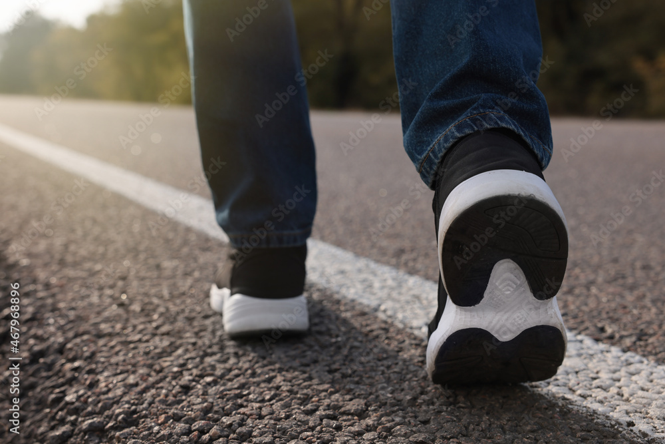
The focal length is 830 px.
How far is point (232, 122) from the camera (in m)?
0.970
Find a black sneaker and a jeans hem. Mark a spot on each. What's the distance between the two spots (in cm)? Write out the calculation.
Black sneaker: at (497, 265), depth ≈ 74.2 cm
Jeans hem: at (476, 127), depth ≈ 76.2 cm
Gap in the image plane ≈ 12.6 cm
Depth gap = 76.2 − 74.2 = 2.0 cm
Distance = √(gap in the image plane² + depth gap²) = √(12.6² + 2.0²) = 12.8 cm
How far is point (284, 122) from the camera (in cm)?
99.2
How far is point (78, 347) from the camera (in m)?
0.934
